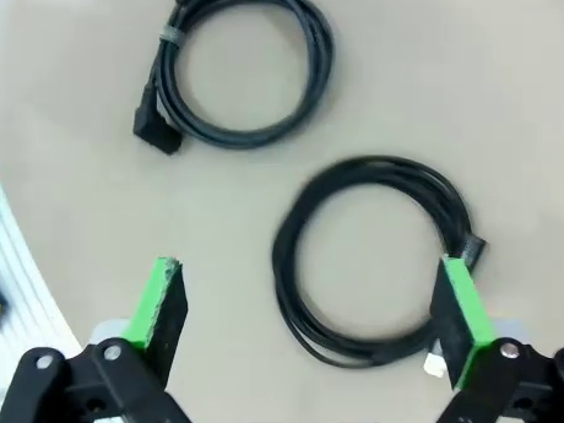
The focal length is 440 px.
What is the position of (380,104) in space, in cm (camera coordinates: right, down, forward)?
(7.2, -7.8, 31.3)

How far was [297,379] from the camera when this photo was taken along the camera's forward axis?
327 mm

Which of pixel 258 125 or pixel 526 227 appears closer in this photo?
pixel 526 227

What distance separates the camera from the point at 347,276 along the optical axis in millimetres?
319

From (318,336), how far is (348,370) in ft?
0.128

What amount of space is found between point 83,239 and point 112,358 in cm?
32.0

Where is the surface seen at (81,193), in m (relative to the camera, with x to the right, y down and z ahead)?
(-0.186, -0.016, 0.383)

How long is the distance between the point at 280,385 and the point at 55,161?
29.3 cm

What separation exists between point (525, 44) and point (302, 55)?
17.5 centimetres

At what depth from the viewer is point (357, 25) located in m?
0.317

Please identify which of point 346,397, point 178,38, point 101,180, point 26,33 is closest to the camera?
point 346,397

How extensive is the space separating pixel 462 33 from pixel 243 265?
0.804 ft

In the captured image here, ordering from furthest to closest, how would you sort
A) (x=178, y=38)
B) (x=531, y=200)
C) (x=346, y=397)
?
1. (x=178, y=38)
2. (x=346, y=397)
3. (x=531, y=200)

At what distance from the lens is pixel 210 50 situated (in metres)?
0.349

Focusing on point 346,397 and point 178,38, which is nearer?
point 346,397

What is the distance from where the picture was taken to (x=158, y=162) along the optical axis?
360 mm

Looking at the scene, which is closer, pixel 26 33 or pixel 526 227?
pixel 526 227

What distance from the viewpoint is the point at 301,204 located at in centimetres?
31.7

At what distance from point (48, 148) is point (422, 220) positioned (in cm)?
35.1

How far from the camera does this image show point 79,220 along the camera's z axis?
1.257 ft

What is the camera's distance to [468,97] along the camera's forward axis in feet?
0.970

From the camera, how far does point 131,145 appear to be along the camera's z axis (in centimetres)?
36.8

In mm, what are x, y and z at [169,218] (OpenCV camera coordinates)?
(-92, 6, 357)
